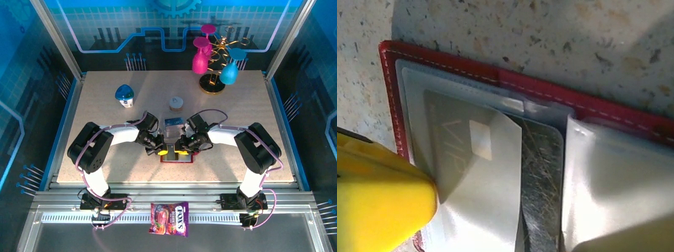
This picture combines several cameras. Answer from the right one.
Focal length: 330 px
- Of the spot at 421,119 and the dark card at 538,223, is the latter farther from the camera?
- No
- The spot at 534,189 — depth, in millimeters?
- 88 mm
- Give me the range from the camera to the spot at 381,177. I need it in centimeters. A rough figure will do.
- 10 cm
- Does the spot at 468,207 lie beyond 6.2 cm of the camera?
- Yes
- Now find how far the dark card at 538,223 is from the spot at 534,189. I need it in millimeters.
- 11 mm
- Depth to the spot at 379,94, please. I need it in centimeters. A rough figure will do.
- 15 cm
